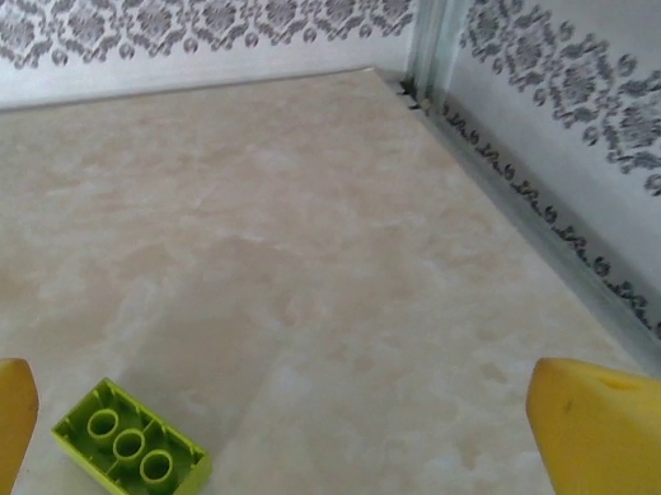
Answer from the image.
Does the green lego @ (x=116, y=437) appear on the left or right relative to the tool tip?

Left.

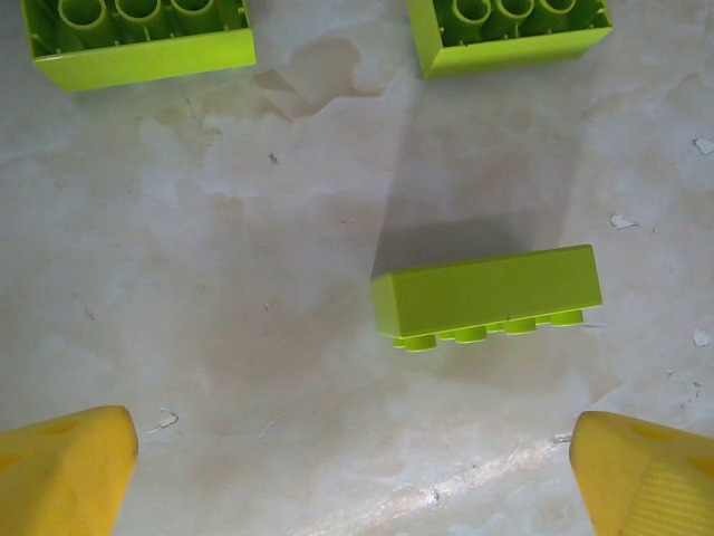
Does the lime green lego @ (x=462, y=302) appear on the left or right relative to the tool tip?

Right.

